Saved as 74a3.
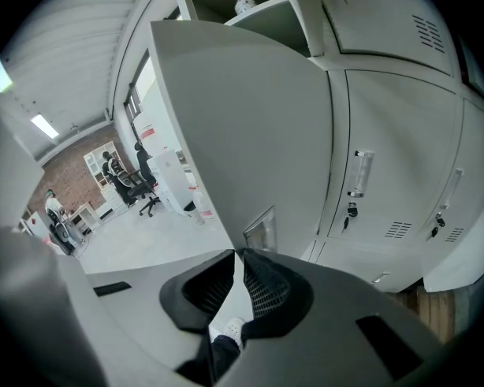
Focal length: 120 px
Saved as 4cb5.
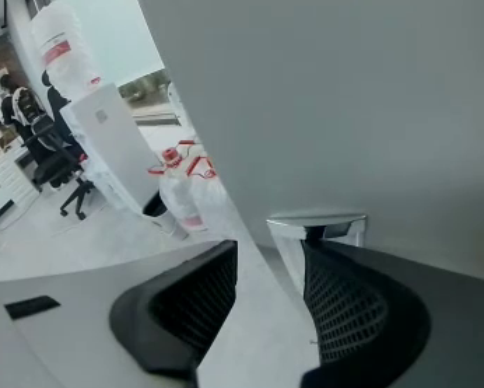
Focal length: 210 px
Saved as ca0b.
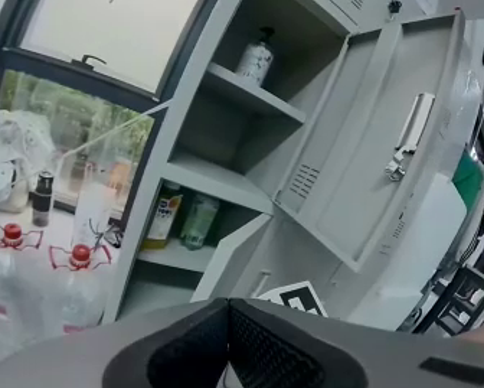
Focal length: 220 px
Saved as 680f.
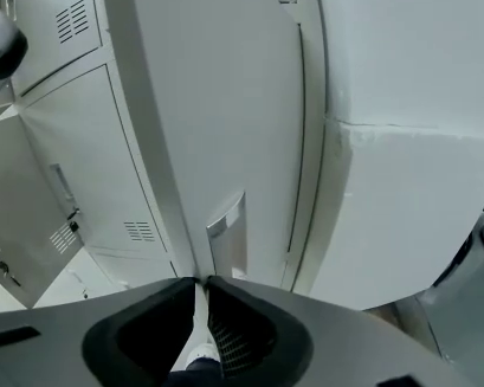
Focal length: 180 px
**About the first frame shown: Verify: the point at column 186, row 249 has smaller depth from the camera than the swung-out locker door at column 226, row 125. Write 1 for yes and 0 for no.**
0

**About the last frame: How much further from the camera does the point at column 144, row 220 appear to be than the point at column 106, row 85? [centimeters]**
Approx. 14.0 centimeters.

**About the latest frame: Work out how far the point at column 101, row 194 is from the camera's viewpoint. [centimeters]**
Approx. 30.7 centimeters.

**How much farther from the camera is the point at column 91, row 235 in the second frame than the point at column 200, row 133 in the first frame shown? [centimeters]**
142.7 centimeters.

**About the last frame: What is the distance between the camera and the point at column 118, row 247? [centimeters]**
Approx. 39.4 centimeters.

